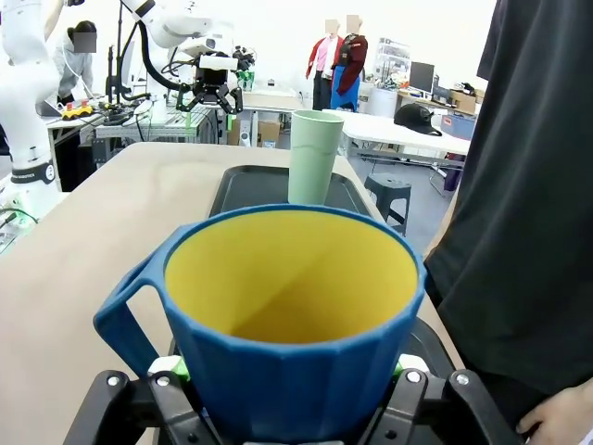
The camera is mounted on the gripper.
The distance from the camera to the surface at column 29, row 93 comes out to 520 millimetres.
The picture puts the surface at column 318, row 391 at a depth of 69 millimetres.
The distance between the lens and the surface at column 158, row 227 is 478 millimetres.
